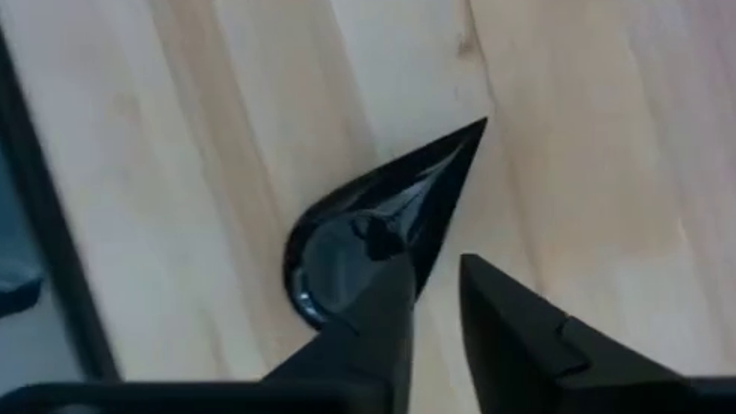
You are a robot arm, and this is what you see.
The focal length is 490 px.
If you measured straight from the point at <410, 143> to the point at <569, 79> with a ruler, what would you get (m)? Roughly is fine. About 0.06 meters
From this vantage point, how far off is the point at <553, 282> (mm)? About 164 millimeters
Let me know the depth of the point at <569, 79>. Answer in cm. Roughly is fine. About 15 centimeters
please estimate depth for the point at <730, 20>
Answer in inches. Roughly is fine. About 5 inches
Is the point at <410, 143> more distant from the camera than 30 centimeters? No
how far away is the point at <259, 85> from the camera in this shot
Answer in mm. About 184 millimeters
